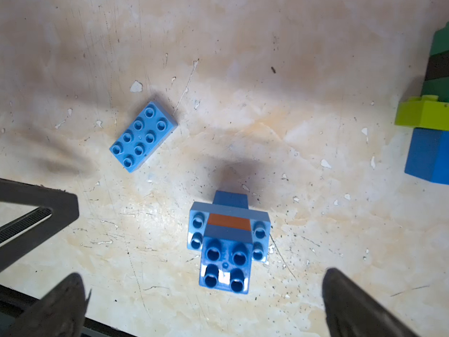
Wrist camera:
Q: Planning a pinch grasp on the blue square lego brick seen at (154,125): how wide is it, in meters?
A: 0.033
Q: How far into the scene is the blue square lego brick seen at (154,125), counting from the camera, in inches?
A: 9.1
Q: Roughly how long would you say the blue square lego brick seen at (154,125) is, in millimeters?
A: 66
